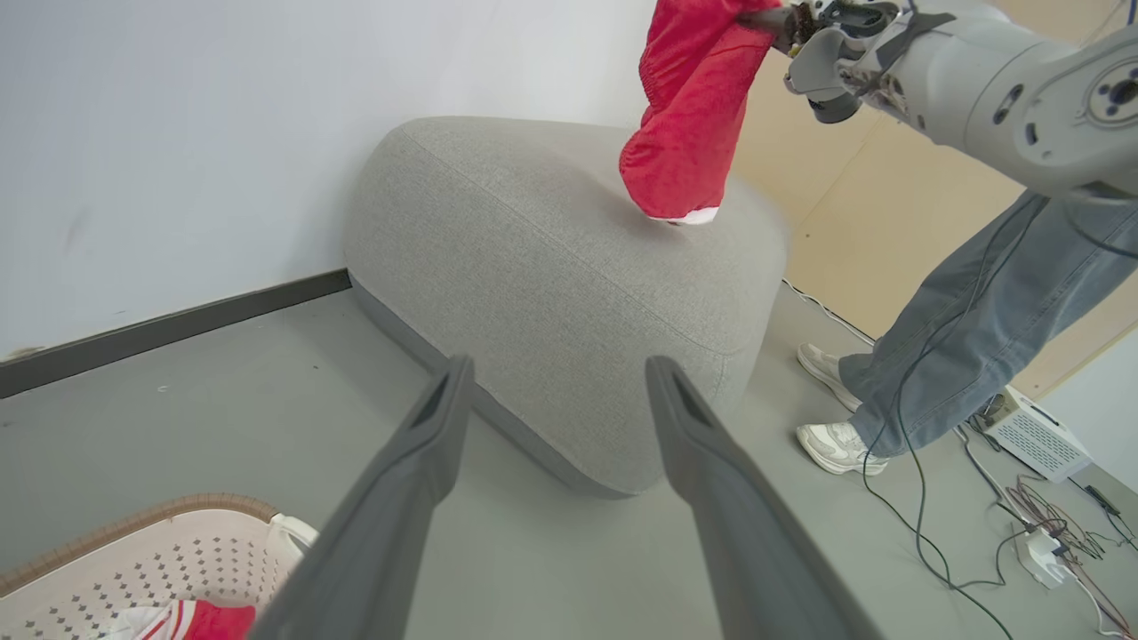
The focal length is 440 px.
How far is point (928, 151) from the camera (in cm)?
150.8
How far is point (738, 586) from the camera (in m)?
0.06
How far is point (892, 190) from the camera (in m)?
1.60
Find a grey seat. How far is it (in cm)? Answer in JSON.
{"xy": [551, 250], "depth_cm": 47.5}
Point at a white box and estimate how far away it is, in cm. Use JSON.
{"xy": [1036, 435], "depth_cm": 140.7}
